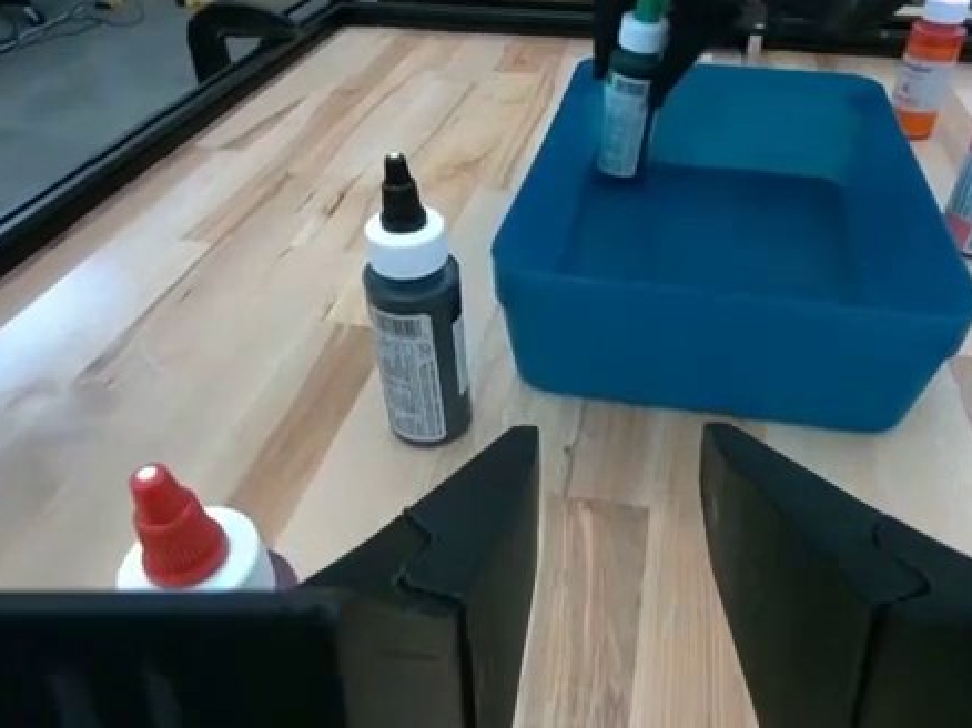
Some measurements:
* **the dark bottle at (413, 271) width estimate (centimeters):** 3.3
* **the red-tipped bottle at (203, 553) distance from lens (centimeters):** 13.7
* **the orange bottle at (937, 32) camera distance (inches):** 19.2
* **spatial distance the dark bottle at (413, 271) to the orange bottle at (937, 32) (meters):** 0.434
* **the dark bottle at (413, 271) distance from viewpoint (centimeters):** 24.8
